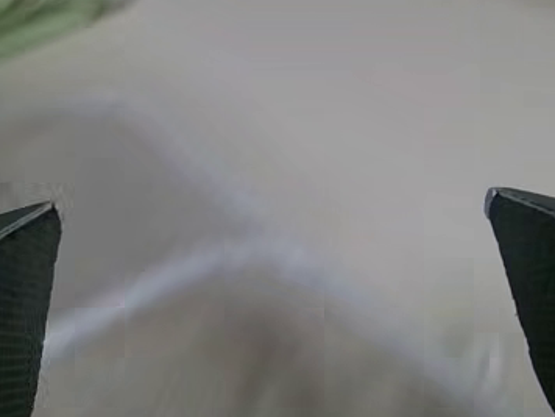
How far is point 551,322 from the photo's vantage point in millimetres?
89

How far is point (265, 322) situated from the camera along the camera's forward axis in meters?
0.224

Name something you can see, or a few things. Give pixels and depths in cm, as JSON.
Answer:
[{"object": "towel", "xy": [242, 400], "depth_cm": 20.2}]

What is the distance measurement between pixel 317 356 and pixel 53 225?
0.136m

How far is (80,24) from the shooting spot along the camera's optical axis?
43.3cm

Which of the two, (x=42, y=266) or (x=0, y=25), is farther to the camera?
(x=0, y=25)

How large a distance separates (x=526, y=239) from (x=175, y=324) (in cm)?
15.4

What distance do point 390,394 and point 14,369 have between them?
152 mm

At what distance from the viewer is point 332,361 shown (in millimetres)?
214

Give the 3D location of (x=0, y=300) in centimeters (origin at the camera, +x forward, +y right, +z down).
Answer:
(7.3, -3.4, 1.1)

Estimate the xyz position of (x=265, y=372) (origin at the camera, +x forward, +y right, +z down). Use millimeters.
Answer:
(209, -4, 55)

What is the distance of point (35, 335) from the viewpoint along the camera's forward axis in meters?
0.084

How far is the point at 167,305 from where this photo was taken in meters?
0.231

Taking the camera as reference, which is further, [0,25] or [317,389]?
[0,25]

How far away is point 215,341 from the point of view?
0.219 metres

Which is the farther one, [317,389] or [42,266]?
[317,389]

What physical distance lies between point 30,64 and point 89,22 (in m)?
0.068

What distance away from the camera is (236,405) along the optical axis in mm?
201
